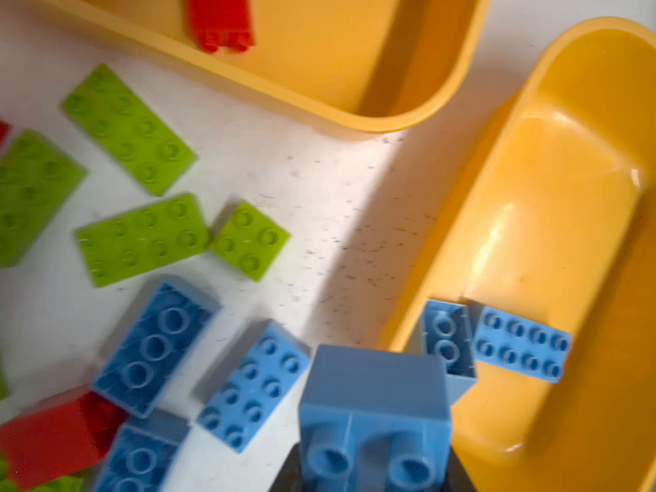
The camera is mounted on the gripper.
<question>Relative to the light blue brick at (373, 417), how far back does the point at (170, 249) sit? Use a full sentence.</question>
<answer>The distance from the camera to the point at (170, 249) minus the distance to the light blue brick at (373, 417) comes out to 135 millimetres.</answer>
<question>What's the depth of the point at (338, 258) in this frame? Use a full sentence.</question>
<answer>The camera is separated from the point at (338, 258) by 219 millimetres.</answer>
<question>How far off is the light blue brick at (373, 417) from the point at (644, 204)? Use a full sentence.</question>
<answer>The straight-line distance between the point at (644, 204) and the light blue brick at (373, 417) is 270 millimetres.</answer>
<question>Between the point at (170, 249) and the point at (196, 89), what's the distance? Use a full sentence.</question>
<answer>The point at (196, 89) lies at a distance from the point at (170, 249) of about 88 millimetres.</answer>
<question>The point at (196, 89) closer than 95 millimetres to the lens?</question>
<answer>no</answer>
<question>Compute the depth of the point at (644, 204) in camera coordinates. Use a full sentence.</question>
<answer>From the viewpoint of this photo, the point at (644, 204) is 221 millimetres away.</answer>
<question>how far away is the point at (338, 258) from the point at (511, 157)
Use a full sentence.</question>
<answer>The straight-line distance between the point at (511, 157) and the point at (338, 258) is 131 millimetres.</answer>
